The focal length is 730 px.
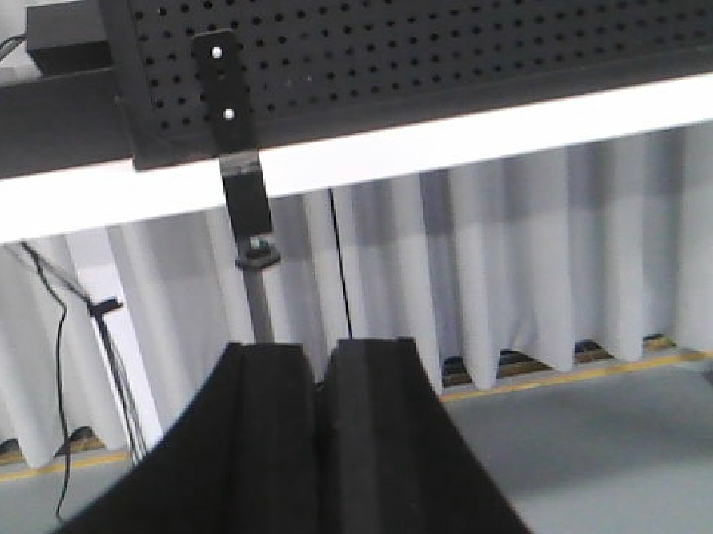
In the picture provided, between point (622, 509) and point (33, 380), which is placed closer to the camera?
point (622, 509)

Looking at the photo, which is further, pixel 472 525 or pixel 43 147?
pixel 43 147

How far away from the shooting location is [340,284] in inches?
54.32

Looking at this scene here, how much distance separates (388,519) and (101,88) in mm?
526

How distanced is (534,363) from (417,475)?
157.0 cm

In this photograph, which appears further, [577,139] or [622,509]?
[622,509]

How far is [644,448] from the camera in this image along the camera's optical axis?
140.9 centimetres

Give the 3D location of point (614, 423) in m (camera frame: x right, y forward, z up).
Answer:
(0.495, 1.471, -0.298)

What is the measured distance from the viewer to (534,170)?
4.485 ft

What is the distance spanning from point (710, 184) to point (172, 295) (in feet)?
3.42

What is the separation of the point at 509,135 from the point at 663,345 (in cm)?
123.1

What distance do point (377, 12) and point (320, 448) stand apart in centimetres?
46.9

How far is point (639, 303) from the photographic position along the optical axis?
5.029 ft

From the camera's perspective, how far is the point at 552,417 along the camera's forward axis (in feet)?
4.94

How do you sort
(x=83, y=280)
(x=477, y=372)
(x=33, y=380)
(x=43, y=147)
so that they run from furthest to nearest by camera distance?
(x=477, y=372) > (x=33, y=380) > (x=83, y=280) > (x=43, y=147)

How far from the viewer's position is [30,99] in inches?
21.10

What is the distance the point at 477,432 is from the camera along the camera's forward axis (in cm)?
148.4

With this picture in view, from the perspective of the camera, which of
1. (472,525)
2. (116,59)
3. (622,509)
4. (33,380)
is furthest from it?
(33,380)

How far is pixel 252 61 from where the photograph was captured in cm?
51.9

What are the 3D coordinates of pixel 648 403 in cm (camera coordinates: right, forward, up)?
(57.5, 151.0, -26.5)

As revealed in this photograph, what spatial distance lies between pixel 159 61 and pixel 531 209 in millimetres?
1023

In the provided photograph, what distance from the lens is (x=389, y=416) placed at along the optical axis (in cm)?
10.1

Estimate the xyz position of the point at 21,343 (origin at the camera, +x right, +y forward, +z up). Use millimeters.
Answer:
(-638, 1383, -146)
